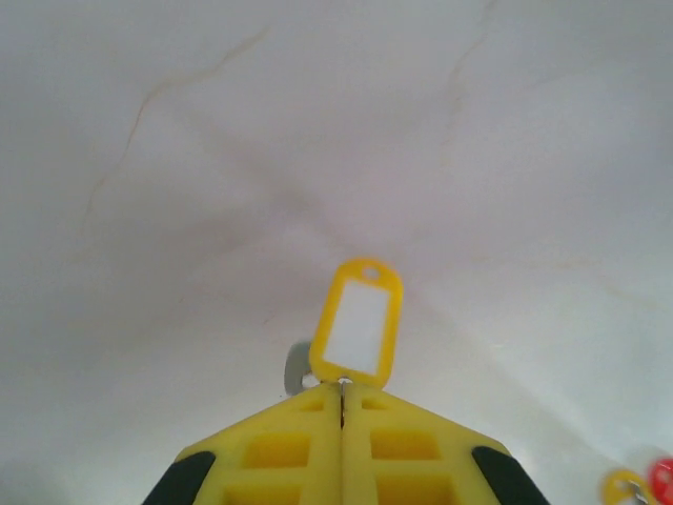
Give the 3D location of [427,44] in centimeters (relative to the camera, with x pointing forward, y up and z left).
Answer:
(21.6, 10.9, -4.8)

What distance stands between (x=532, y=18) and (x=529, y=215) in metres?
0.11

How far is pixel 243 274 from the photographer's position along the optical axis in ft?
0.66

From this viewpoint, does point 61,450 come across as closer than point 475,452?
No

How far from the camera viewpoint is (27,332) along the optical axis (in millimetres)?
196

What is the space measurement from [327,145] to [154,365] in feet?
0.45

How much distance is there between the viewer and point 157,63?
0.698 feet

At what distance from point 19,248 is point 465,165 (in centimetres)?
22.5

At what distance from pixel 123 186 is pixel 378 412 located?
18.3cm

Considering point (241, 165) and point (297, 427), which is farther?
point (241, 165)

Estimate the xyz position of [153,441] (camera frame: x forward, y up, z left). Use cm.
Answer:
(19.1, -8.8, 8.6)

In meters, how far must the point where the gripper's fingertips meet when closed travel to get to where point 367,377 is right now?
0.02

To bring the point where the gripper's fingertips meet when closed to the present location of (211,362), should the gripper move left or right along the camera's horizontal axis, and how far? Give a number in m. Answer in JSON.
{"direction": "left", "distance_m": 0.061}

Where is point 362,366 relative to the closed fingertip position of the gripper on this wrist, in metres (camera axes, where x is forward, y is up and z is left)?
(0.018, 0.004, -0.005)

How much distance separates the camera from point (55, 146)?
8.13 inches

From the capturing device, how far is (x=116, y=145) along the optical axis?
0.21m

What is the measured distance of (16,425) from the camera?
19.1 cm

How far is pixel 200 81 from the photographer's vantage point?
212 mm

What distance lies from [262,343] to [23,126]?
6.44 inches

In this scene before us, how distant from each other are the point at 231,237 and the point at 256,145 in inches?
1.88

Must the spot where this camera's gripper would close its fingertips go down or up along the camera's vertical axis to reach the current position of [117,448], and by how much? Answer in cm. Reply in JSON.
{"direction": "down", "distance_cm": 5.7}

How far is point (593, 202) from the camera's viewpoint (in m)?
0.21

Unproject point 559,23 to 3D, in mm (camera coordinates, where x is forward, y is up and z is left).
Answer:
(219, 122, -119)

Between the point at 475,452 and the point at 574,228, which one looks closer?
the point at 475,452

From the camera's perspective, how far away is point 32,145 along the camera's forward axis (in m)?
0.21
